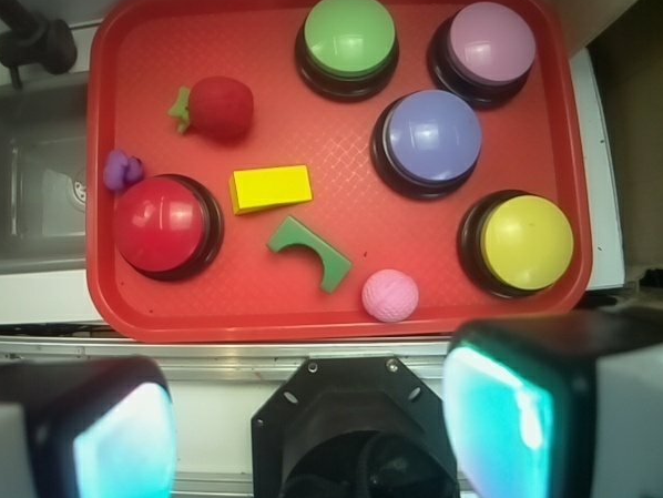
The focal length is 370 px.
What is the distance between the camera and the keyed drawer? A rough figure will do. No keyed drawer in view, so I can't say.
Guess how far the fuzzy red toy fruit is from the lens. A rough figure will do. 28 centimetres or so.
Please report the distance between the lens and pixel (344,172). A rough figure will do. I'd say 31 centimetres.
Tell me the distance from the camera to the red tray located at (111,67). A rough figure will do. I'd estimate 30 centimetres.
